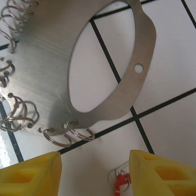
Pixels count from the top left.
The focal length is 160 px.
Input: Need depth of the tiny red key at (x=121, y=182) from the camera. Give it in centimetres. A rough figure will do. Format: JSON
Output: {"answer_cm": 13}
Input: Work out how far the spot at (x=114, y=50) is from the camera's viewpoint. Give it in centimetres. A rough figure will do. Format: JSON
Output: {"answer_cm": 15}
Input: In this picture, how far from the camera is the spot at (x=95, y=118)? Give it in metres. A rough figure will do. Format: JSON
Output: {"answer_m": 0.14}
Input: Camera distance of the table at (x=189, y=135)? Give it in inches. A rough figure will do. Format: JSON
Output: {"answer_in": 6}
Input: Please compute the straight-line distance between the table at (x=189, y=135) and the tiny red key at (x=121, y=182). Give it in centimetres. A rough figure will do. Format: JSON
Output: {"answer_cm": 7}
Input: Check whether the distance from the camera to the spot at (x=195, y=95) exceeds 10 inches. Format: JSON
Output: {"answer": false}
